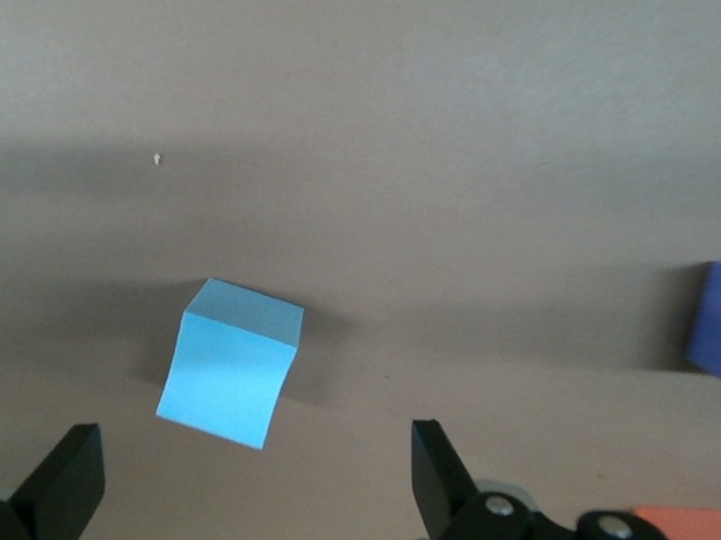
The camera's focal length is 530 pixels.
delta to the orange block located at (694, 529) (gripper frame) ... Right 26.2 cm, down 13.8 cm and forward 14.4 cm.
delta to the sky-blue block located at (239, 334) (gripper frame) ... Left 1.4 cm, up 0.4 cm and forward 9.1 cm.
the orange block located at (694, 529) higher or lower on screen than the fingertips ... Lower.
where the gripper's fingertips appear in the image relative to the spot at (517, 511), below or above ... Above.
